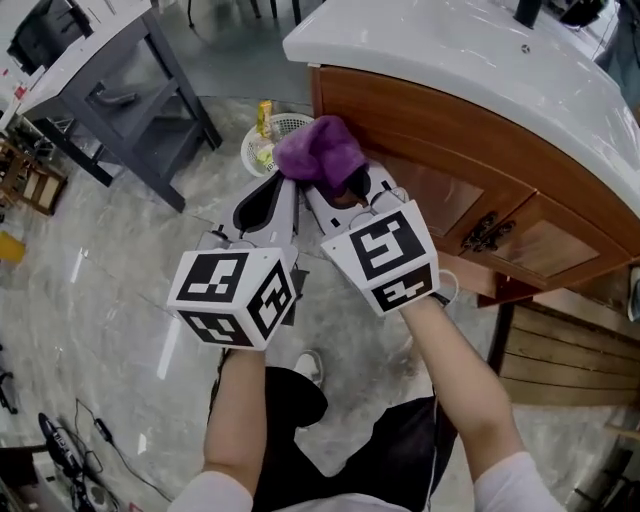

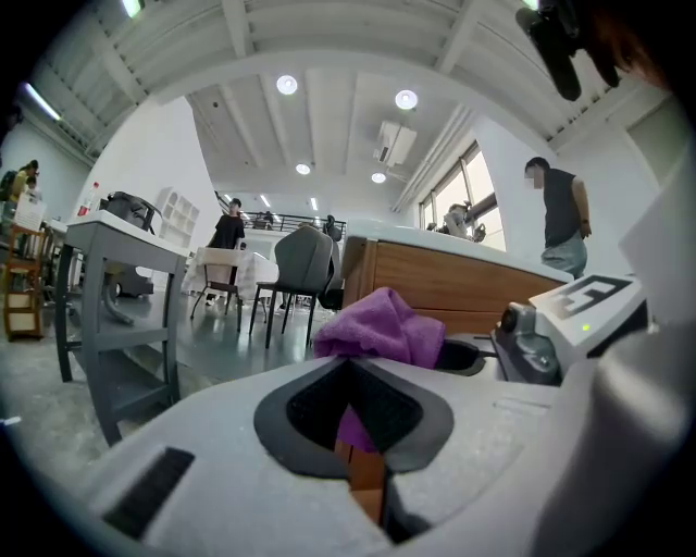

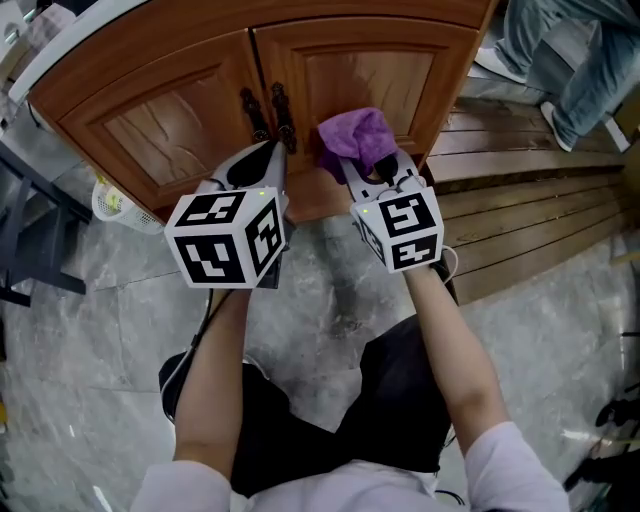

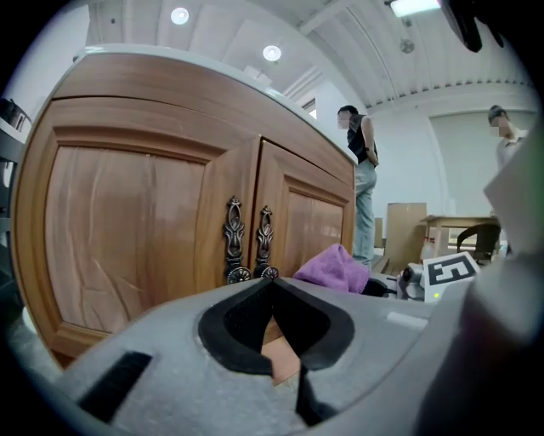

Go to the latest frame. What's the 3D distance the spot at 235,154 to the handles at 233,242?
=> about 0.09 m
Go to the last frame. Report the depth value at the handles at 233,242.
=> about 0.12 m
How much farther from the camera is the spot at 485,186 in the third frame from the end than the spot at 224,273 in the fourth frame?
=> 2.67 m
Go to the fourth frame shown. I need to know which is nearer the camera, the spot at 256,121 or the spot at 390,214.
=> the spot at 256,121
